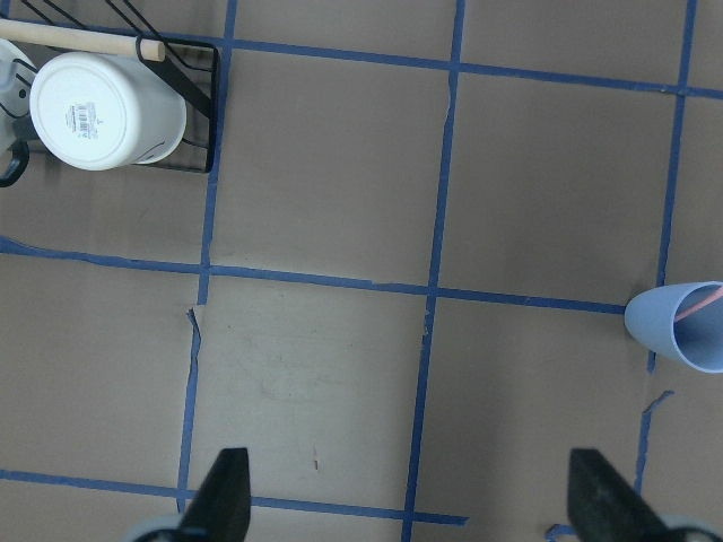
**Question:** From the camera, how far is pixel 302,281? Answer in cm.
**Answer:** 55.5

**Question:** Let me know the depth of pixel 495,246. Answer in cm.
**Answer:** 55.6

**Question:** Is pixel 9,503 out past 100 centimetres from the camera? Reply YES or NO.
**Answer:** NO

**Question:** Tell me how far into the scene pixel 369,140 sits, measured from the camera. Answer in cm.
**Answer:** 55.5

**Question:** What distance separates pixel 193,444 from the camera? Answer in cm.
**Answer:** 55.5

